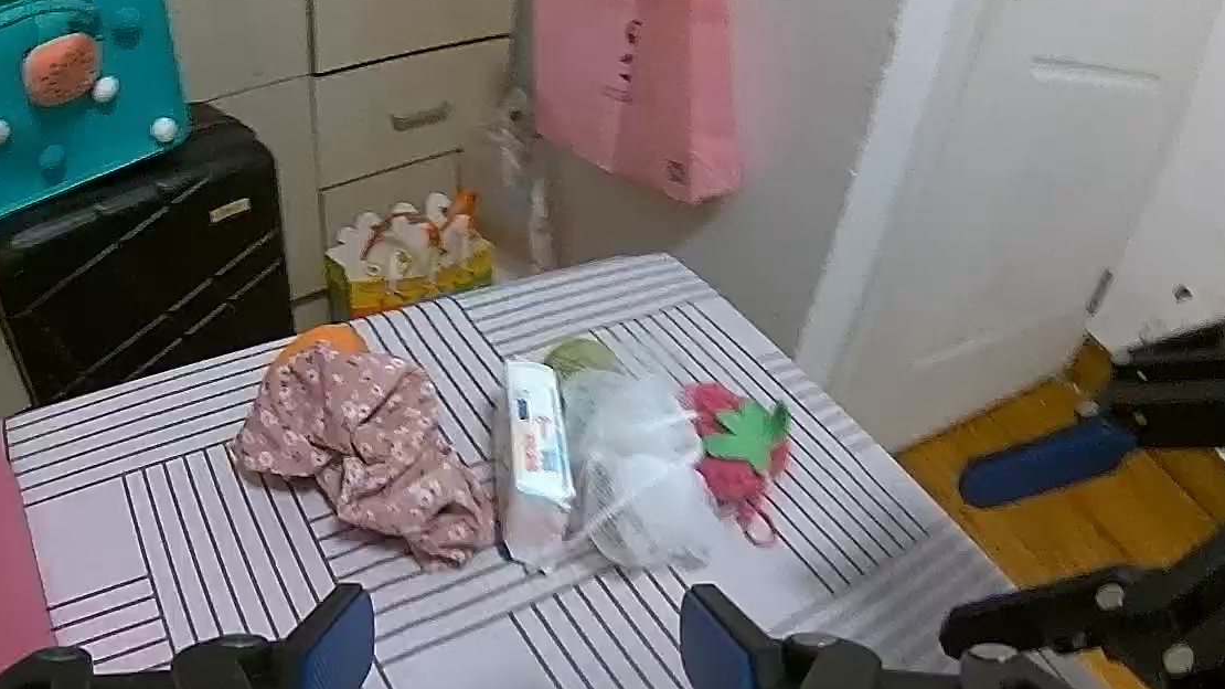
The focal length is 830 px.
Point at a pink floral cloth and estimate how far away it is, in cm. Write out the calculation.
Position in the image: (377, 446)
Endpoints: (341, 522), (422, 368)
Size in the image = √((422 - 341)² + (522 - 368)²) = 174 px
Actual size ≈ 6.9 cm
Distance = focal length · actual size / size in the image = 830 · 6.9 / 174 = 32.9 cm
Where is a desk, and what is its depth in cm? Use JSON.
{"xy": [245, 521], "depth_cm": 33.4}
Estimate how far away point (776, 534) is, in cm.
35.3
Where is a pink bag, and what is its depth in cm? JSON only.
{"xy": [635, 70], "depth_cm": 92.4}
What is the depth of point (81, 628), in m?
0.285
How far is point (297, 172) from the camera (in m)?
1.140
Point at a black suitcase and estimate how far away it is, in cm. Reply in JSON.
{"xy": [146, 256], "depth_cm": 81.5}
